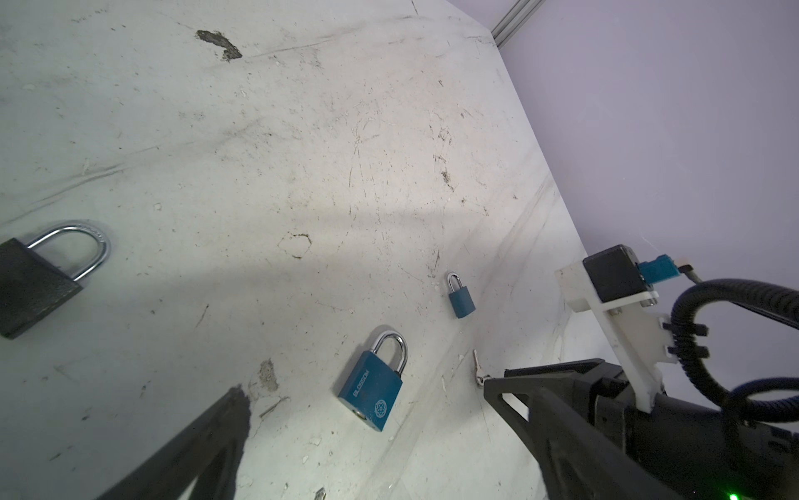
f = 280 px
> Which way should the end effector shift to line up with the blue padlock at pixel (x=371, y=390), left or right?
Left
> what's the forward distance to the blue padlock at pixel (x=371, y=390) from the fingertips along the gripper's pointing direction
2.7 inches
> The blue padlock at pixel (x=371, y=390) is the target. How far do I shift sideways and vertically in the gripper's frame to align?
0.5 inches to the left; 3.1 inches down
